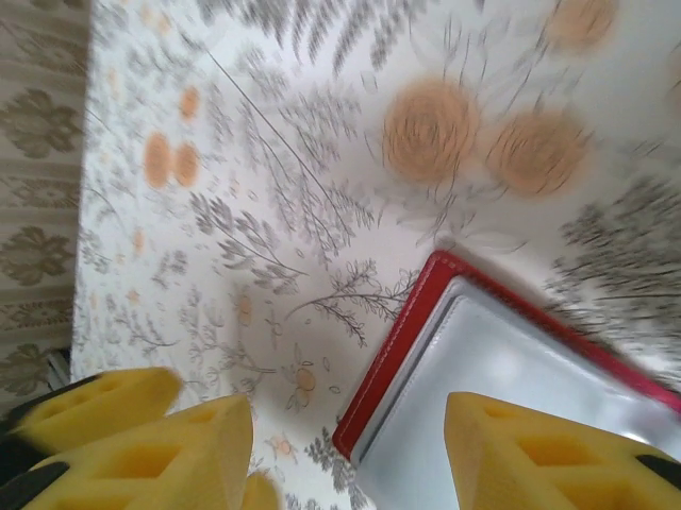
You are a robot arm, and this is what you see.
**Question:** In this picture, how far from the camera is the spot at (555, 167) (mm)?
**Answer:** Around 129 millimetres

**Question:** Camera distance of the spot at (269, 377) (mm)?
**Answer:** Around 226 millimetres

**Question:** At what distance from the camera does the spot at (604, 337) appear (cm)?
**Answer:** Around 12.3 centimetres

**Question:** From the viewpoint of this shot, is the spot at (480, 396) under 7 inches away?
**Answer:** Yes

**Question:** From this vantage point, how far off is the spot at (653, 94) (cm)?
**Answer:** Around 11.2 centimetres

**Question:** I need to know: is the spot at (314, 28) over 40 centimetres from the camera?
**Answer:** No

